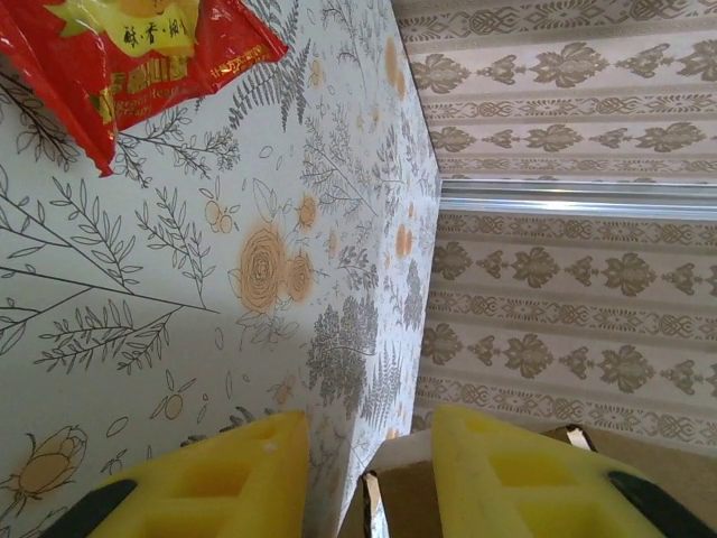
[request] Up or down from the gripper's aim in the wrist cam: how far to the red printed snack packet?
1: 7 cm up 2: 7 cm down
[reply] 1
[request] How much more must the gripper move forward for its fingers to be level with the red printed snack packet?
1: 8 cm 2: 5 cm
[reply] 2
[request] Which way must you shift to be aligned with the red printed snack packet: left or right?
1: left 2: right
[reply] 1
